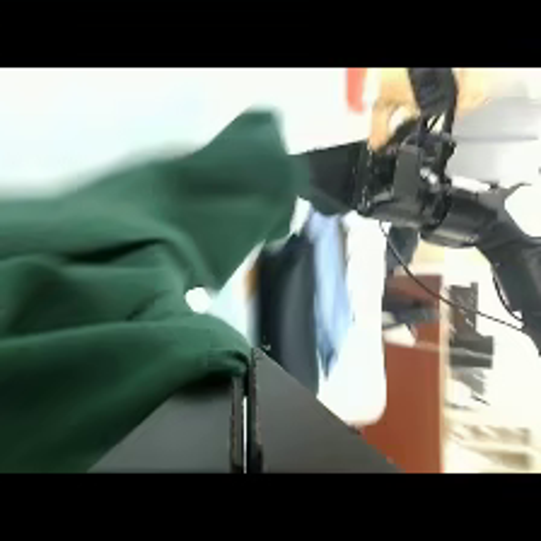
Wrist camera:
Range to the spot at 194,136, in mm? roughly 564 mm
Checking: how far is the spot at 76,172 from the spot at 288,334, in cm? roughly 43.7 cm
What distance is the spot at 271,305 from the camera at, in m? roughly 0.753 m
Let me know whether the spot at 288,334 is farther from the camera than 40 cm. yes
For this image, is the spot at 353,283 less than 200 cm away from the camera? yes
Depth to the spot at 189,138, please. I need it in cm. roughly 55.5 cm
